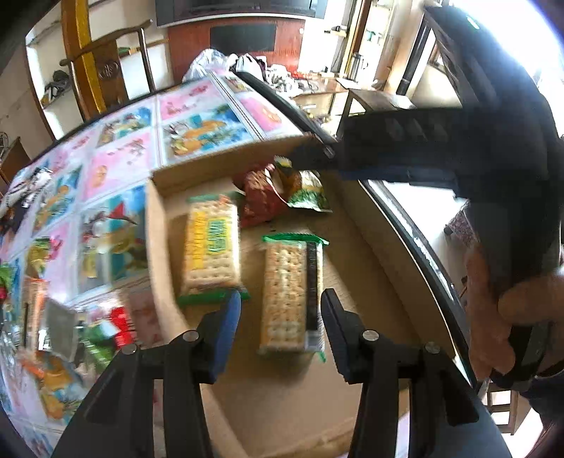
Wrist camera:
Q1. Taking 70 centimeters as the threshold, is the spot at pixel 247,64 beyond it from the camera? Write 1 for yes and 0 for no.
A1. 1

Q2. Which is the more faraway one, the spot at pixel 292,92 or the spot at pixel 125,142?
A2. the spot at pixel 292,92

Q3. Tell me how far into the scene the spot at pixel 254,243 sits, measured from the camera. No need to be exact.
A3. 20 centimeters

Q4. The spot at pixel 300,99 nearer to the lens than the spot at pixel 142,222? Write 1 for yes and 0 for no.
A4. 0

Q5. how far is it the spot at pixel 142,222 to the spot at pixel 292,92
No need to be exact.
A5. 144 centimeters

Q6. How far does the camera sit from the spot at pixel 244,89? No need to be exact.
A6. 37 centimeters

